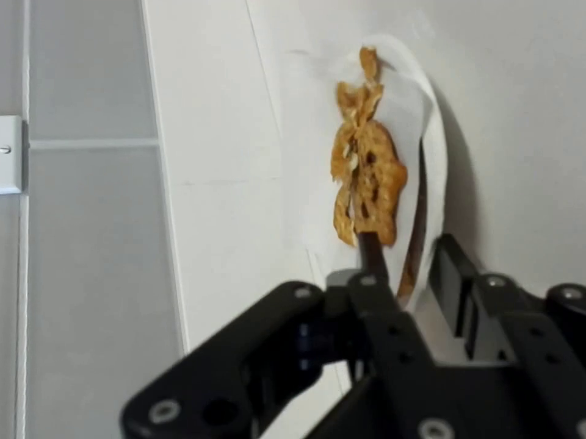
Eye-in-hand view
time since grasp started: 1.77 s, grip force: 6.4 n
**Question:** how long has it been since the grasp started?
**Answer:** 1.77 s

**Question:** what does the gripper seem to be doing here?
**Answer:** it seems to be gripping or reaching for the edge of a plate with food on it.

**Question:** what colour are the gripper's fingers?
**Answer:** the gripper's fingers are black.

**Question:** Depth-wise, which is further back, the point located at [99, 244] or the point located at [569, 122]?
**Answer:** the point located at [99, 244]

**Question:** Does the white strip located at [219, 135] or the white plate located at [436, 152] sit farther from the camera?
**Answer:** the white strip

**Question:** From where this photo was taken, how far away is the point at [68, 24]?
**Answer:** 0.429 m

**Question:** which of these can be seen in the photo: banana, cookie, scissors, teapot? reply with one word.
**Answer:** cookie

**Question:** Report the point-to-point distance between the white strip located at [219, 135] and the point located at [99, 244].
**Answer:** 0.139 m

